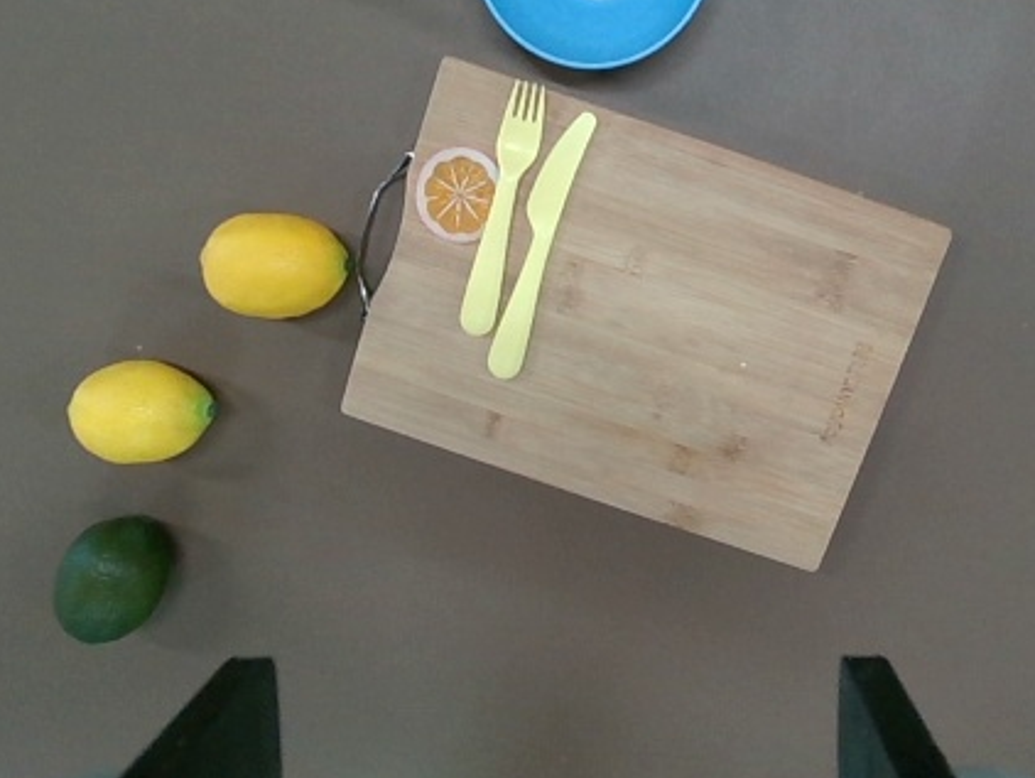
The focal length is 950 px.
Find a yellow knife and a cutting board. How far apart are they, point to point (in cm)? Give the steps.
Yellow knife: at (545, 207), depth ≈ 58.5 cm
Cutting board: at (729, 312), depth ≈ 59.5 cm
Offset across the image ≈ 13.1 cm
Depth offset = 59.5 − 58.5 = 1.0 cm
Straight-line distance = √(offset across the image² + depth offset²) = √(13.1² + 1.0²) = 13.1 cm
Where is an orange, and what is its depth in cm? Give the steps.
Pixel: (457, 177)
Opposite edges: (439, 234), (468, 148)
Apparent size = √((468 − 439)² + (234 − 148)²) = 91 px
Real size ≈ 5.6 cm
Distance = focal length × real size ÷ apparent size = 950 × 5.6 ÷ 91 = 58.5 cm
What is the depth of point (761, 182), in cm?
58.0
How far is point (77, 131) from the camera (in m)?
0.604
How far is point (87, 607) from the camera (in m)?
0.596
